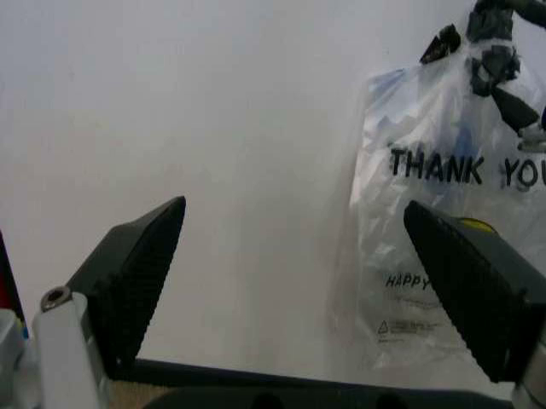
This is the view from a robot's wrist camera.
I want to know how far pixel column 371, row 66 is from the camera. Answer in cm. 41.1 centimetres
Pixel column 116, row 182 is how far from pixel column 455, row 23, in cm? 55.8 centimetres
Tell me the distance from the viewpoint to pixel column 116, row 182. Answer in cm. 47.2 centimetres
